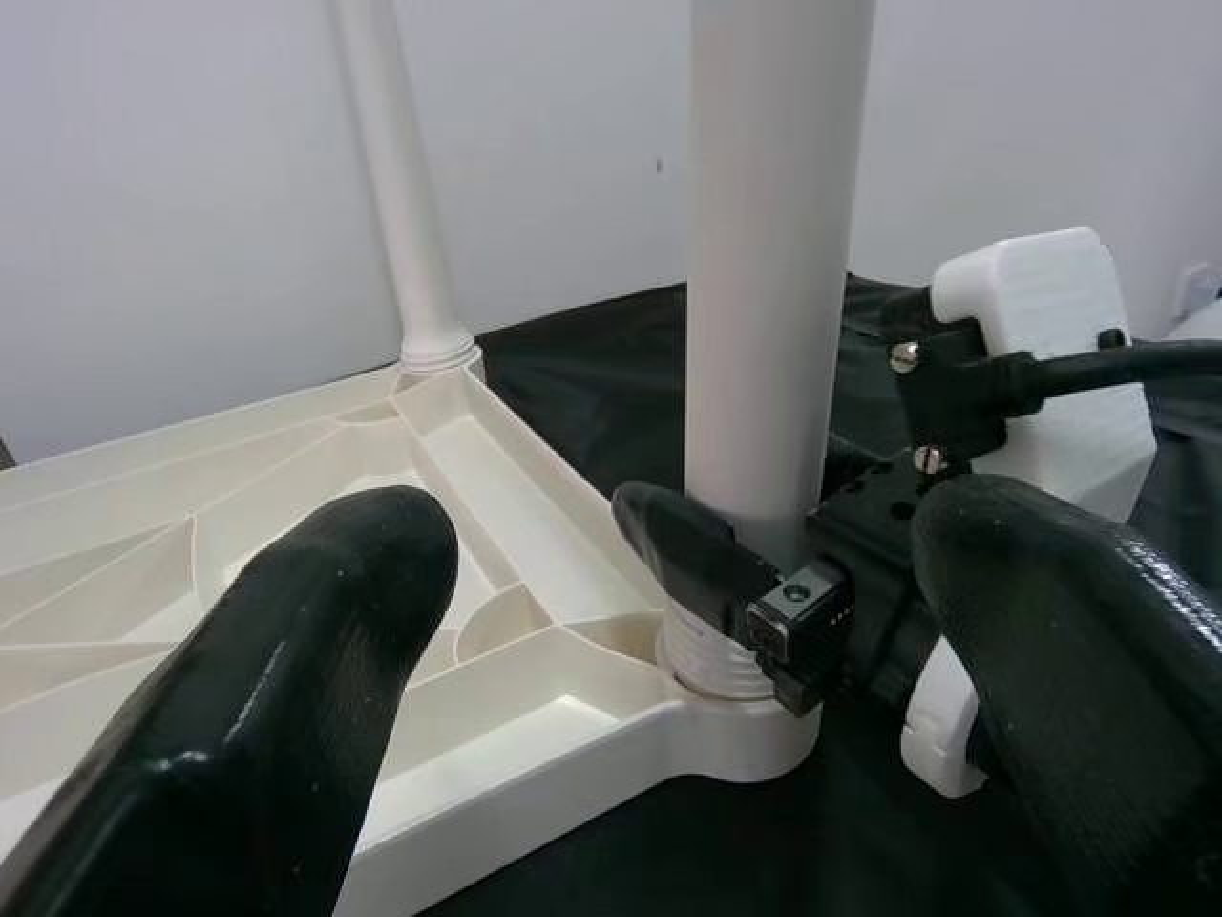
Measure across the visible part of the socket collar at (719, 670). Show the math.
True size ≈ 3.7 cm
Endpoints: (661, 631), (764, 700)
Size in the image = √((764 − 661)² + (700 − 631)²) = 124 px
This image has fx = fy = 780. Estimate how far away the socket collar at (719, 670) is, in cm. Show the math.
Distance from the camera = focal length × true size / size in the image = 780 × 3.7 / 124 = 23.3 cm
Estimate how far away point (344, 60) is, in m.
0.492
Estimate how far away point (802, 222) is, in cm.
16.6
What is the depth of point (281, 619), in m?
0.065
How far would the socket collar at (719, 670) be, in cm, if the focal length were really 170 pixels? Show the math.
Distance from the camera = focal length × true size / size in the image = 170 × 3.7 / 124 = 5.1 cm
